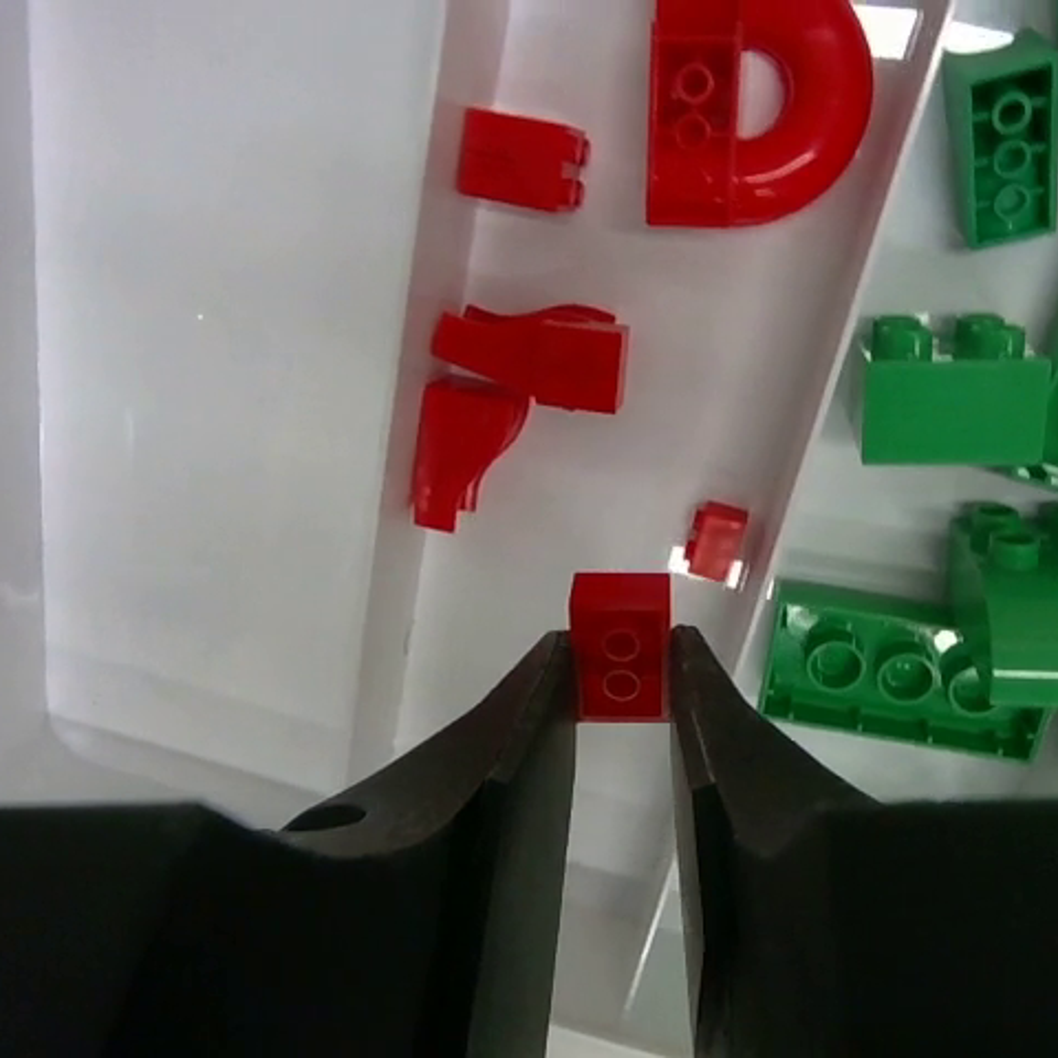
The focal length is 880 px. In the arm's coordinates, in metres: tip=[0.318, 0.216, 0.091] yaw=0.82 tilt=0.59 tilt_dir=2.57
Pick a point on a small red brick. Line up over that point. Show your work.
Small red brick: at (620, 640)
Where the gripper would land: (623, 648)
Offset right in the image ~ 0.001 m
Offset up in the image ~ 0.004 m
Image right, in the arm's axes = (cos(yaw), sin(yaw)) = (cos(0.82), sin(0.82)) = (0.682, 0.731)
Image up, in the arm's axes = (-sin(yaw), cos(yaw)) = (-0.731, 0.682)
Move = offset right * image right + offset up * image up = 0.001 * (0.682, 0.731) + 0.004 * (-0.731, 0.682) = (-0.002, 0.003) m
New position = tip + move = (0.318, 0.216) + (-0.002, 0.003) = (0.316, 0.219) m
Distance to move = sqrt((-0.002)**2 + 0.003**2) = 0.004 m
Already lined up (within 0.02 m)? 0.004 < 0.02, so yes
